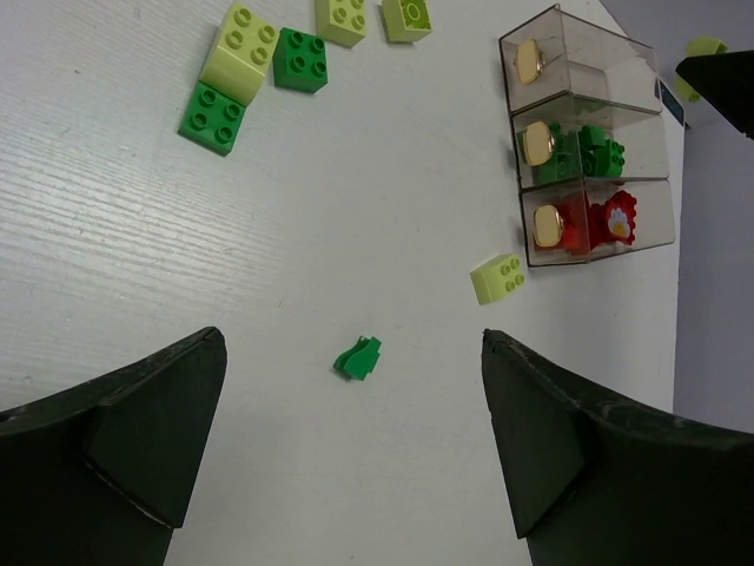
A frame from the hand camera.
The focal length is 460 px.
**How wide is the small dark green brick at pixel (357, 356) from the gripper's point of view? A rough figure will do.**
About 2 cm.

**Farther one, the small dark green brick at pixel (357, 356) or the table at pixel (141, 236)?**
The small dark green brick is the more distant one.

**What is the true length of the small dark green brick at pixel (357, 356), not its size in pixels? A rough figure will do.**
Roughly 4 cm.

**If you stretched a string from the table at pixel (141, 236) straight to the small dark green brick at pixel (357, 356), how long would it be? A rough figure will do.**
16 cm or so.

